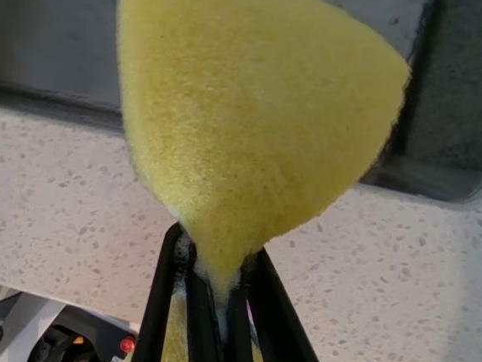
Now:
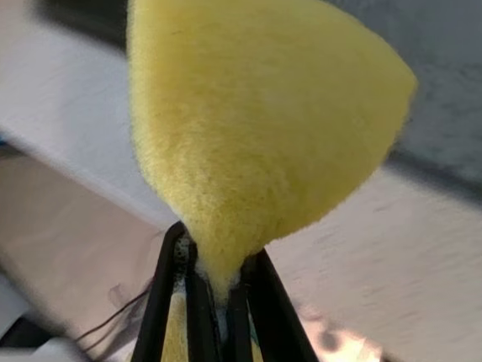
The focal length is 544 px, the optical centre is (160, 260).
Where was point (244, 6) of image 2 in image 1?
moved
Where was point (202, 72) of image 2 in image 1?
moved
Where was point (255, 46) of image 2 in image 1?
moved
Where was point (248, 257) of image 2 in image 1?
on the gripper
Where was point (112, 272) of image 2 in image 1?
out of view
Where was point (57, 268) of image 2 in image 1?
out of view
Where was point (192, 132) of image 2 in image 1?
moved
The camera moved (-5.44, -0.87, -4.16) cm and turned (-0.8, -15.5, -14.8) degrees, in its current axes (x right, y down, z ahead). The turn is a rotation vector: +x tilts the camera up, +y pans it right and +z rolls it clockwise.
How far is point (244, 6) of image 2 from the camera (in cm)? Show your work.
Match in image 1: it moved, so can't triangulate
Depth: about 10.3 cm
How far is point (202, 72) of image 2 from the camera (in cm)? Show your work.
Match in image 1: it moved, so can't triangulate
Depth: about 10.1 cm
